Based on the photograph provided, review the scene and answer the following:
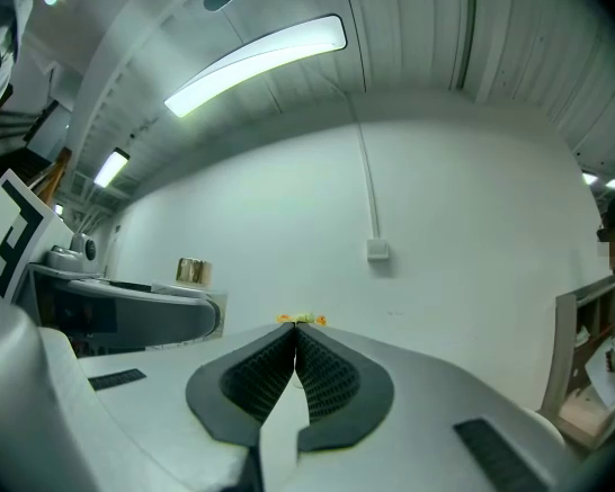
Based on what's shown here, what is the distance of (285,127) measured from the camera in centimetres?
107.0

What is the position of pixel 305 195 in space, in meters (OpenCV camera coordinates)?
(-0.008, -0.266, 0.868)

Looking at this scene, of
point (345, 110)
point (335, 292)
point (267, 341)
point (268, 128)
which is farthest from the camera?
point (268, 128)

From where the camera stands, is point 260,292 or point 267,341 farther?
point 260,292

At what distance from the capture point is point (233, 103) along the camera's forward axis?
102.7 centimetres

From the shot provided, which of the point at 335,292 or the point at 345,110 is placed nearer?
the point at 335,292

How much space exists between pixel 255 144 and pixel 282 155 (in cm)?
31.9

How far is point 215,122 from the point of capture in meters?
1.17

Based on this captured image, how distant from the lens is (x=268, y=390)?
3.13 inches

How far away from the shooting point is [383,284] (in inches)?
25.85

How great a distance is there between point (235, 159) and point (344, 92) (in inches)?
38.67

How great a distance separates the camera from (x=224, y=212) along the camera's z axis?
1.01 m

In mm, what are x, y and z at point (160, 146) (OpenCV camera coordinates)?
(-1600, -1062, 1303)

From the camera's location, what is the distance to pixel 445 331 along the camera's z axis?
53.6cm

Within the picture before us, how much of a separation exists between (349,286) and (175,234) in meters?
1.32

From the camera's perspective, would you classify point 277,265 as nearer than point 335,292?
No

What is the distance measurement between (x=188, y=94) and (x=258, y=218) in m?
0.88

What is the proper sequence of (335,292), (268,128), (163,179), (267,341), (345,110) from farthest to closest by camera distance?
(163,179) > (268,128) > (345,110) > (335,292) > (267,341)

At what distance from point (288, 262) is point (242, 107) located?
1313mm

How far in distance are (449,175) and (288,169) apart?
34.56 inches

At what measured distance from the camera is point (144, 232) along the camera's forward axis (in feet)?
4.37

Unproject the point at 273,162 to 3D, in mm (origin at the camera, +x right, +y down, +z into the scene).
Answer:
(-218, -535, 1003)

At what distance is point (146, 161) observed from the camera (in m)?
1.46
